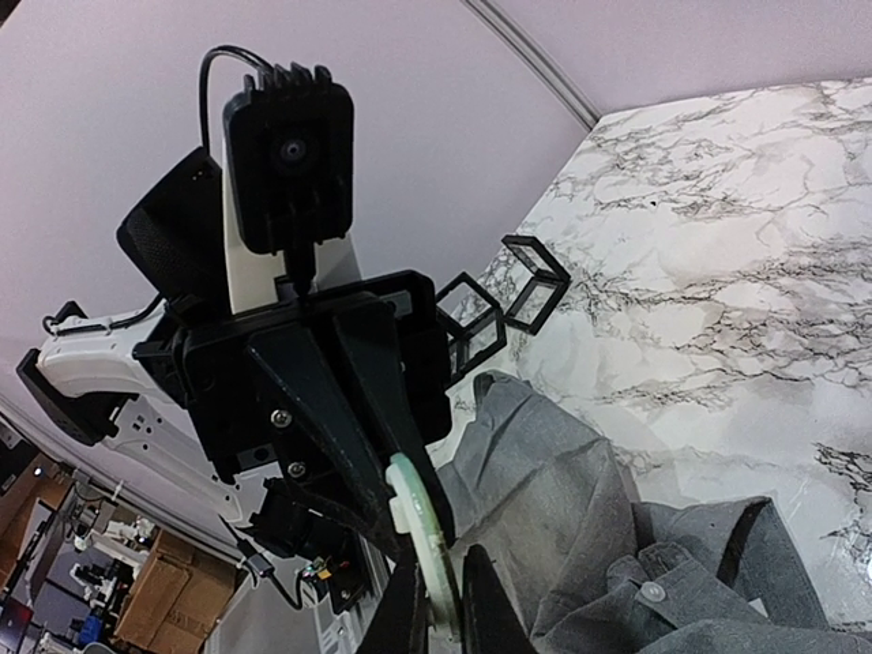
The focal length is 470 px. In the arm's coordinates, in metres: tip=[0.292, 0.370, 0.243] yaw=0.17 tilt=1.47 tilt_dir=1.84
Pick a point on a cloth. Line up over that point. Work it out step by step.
Cloth: at (706, 564)
Spot straight below the gripper: (663, 632)
Offset right in the picture: about 0.011 m
Offset up in the picture: about 0.042 m
Picture right, in the arm's axes = (cos(yaw), sin(yaw)) = (cos(0.17), sin(0.17)) = (0.986, 0.169)
Picture up, in the arm's axes = (-sin(yaw), cos(yaw)) = (-0.169, 0.986)
Move = offset right * picture right + offset up * picture up = 0.011 * (0.986, 0.169) + 0.042 * (-0.169, 0.986) = (0.004, 0.043) m
New position = tip + move = (0.292, 0.370) + (0.004, 0.043) = (0.296, 0.413) m
Distance to move = sqrt(0.004^2 + 0.043^2) = 0.043 m
Lined up already (within 0.02 m)? 0.043 >= 0.02, so no
